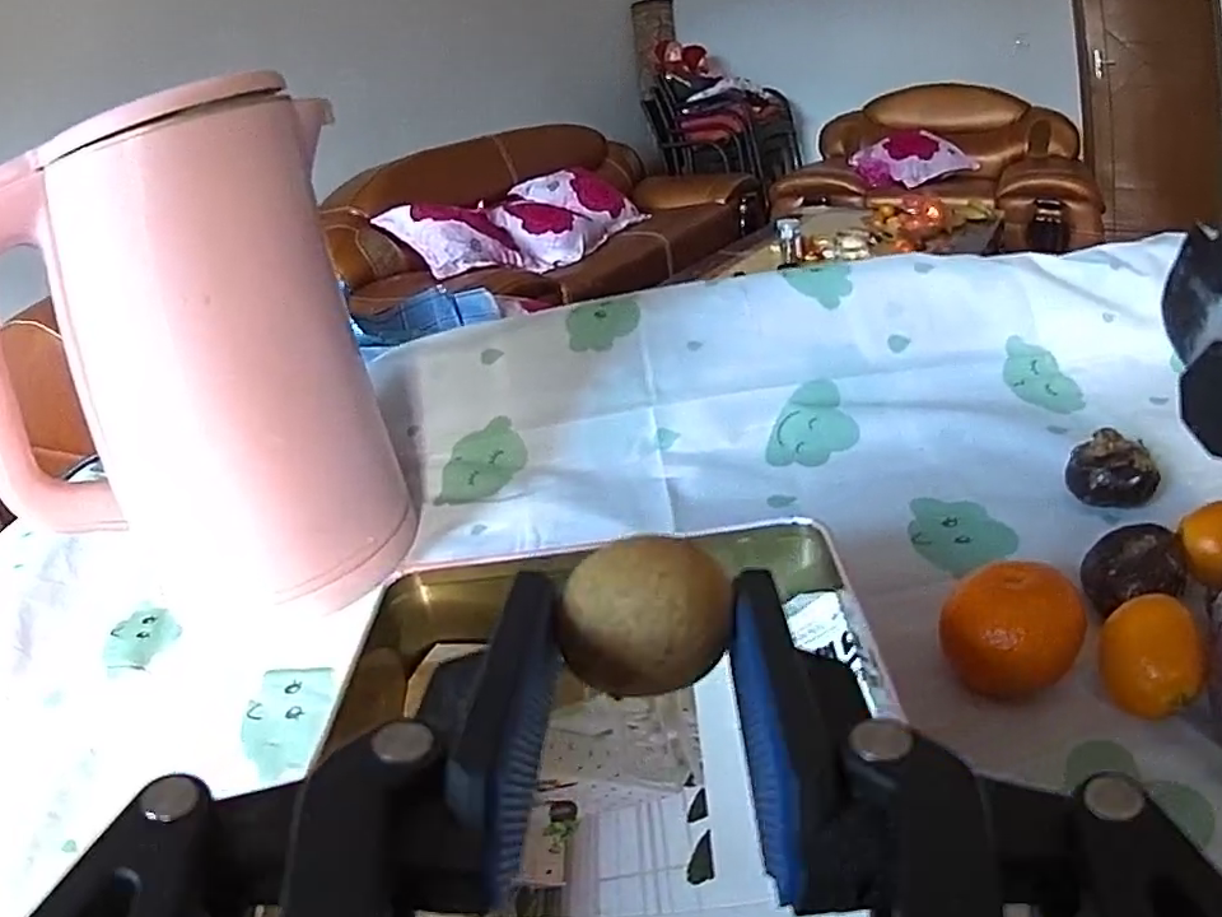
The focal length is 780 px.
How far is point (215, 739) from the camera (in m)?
0.238
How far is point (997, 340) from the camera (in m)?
0.433
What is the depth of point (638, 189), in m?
3.681
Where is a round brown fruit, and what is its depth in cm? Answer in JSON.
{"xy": [647, 615], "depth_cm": 10.7}
